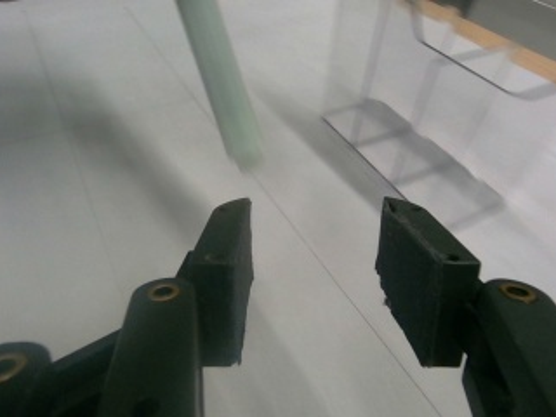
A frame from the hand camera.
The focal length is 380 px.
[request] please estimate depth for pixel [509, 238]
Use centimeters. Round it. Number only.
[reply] 21
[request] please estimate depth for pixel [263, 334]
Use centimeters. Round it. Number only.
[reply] 17
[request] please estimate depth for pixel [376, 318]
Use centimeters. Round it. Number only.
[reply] 17
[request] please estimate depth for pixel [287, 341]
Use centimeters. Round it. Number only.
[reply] 16
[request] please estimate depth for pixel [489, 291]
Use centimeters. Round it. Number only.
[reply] 7
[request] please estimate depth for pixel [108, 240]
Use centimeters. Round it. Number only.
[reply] 20
